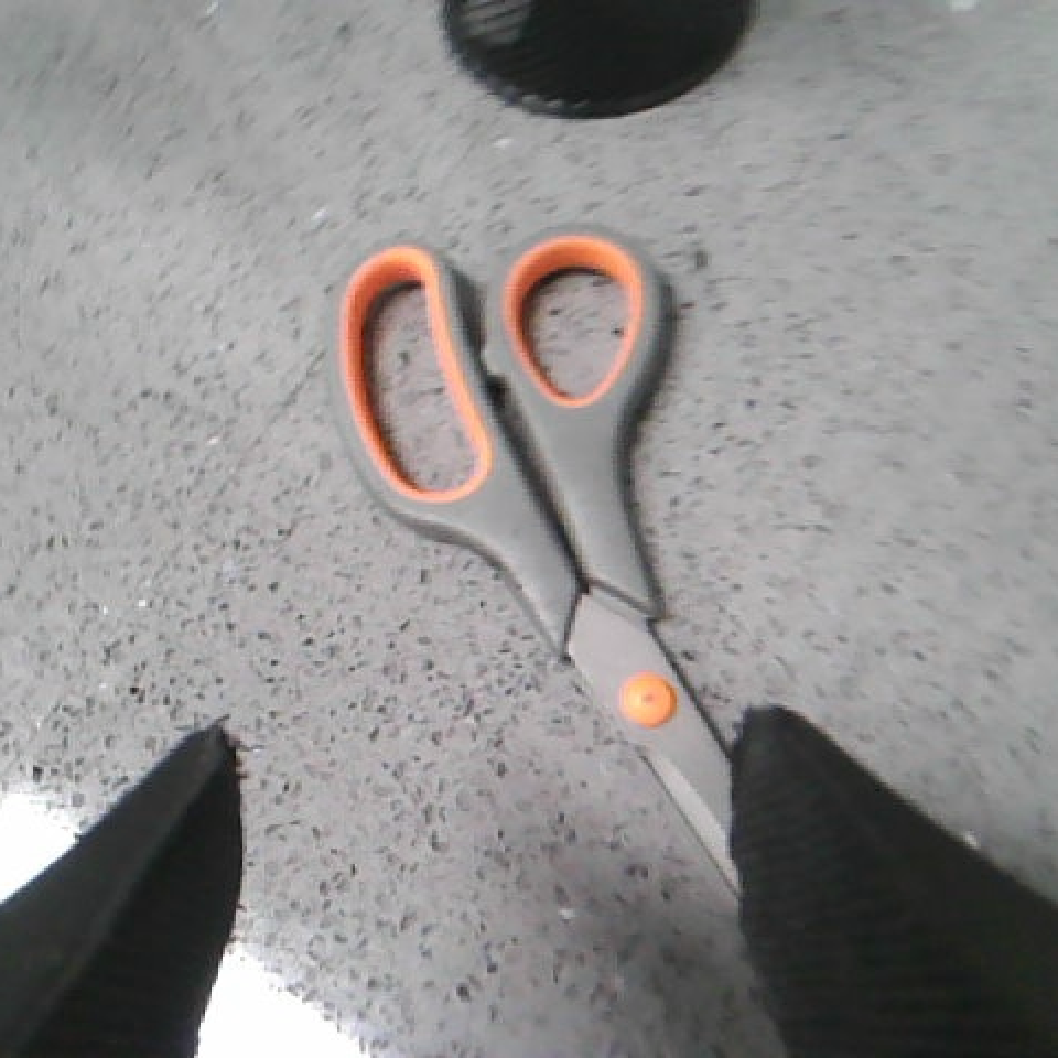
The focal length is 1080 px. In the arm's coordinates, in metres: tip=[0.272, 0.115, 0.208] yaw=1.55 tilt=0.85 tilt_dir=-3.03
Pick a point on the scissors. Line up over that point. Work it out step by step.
Scissors: pixel (538, 508)
Going straight down, the gripper lands at: (576, 911)
Offset right in the image ≈ -0.002 m
Offset up in the image ≈ 0.076 m
Image right, in the arm's axes = (cos(yaw), sin(yaw)) = (cos(1.55), sin(1.55)) = (0.021, 1.000)
Image up, in the arm's axes = (-sin(yaw), cos(yaw)) = (-1.000, 0.021)
Move = offset right × image right + offset up × image up = -0.002 × (0.021, 1.000) + 0.076 × (-1.000, 0.021) = (-0.076, 0.000) m
Goal = tip + move = (0.272, 0.115) + (-0.076, 0.000) = (0.196, 0.115) m
Distance to move = √((-0.076)² + 0.000²) = 0.076 m
Lined up before the move (within 0.02 m)? 0.076 ≥ 0.02, so no
